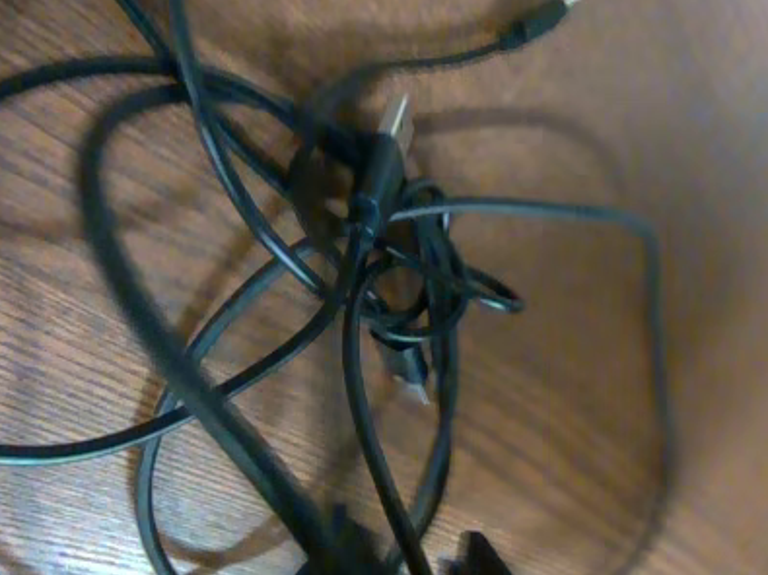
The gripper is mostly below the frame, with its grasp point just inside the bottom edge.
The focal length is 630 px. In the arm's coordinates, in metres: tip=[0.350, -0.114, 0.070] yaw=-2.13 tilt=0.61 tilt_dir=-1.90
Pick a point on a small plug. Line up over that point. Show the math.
Small plug: at (545, 24)
Spot straight below the gripper: (232, 386)
Gap right in the image ≈ 0.096 m
Gap up in the image ≈ 0.091 m
Image right, in the arm's axes = (cos(yaw), sin(yaw)) = (cos(-2.13), sin(-2.13)) = (-0.531, -0.848)
Image up, in the arm's axes = (-sin(yaw), cos(yaw)) = (0.848, -0.531)
Move = gap right × image right + gap up × image up = 0.096 × (-0.531, -0.848) + 0.091 × (0.848, -0.531) = (0.026, -0.130) m
Target = tip + move = (0.350, -0.114) + (0.026, -0.130) = (0.376, -0.244) m
Length of the move = √(0.026² + (-0.130)²) = 0.133 m
Lined up before the move (within 0.02 m)? 0.133 ≥ 0.02, so no
